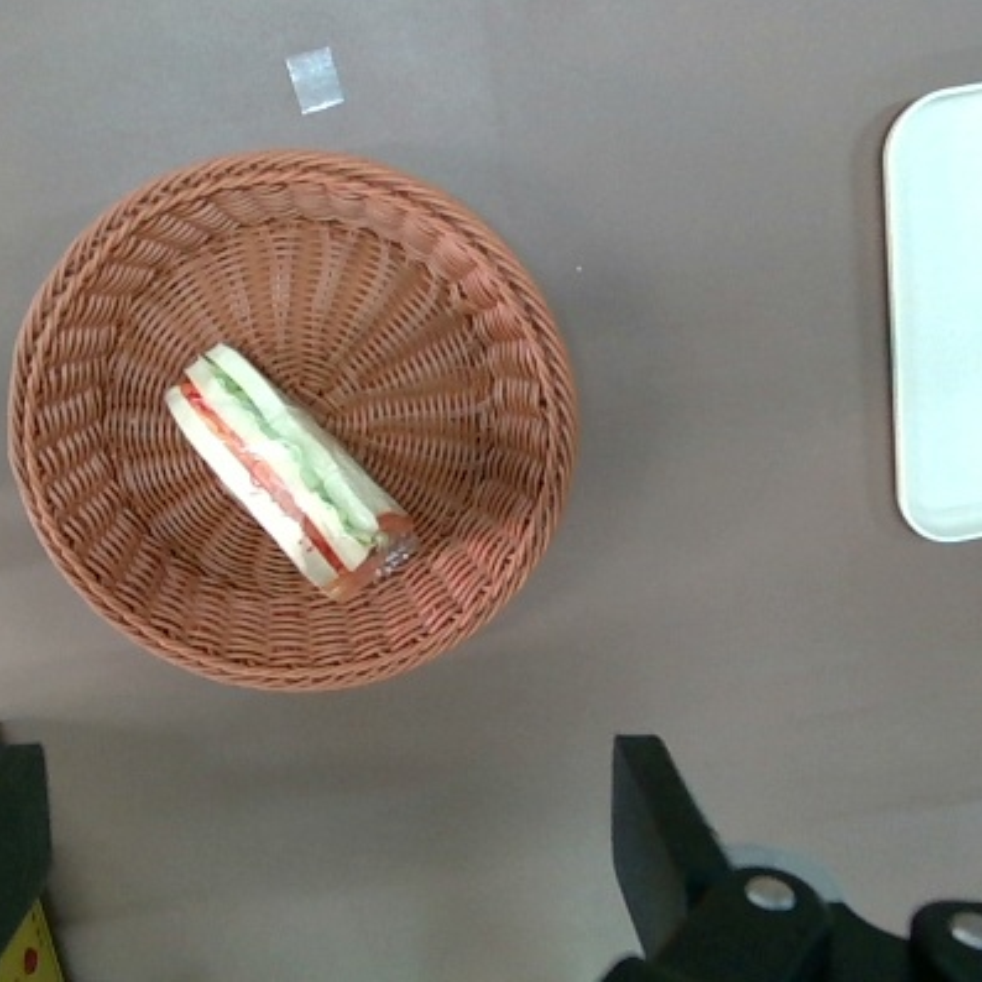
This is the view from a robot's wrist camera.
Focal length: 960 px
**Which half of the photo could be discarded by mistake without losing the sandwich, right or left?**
right

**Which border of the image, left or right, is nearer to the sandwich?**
left

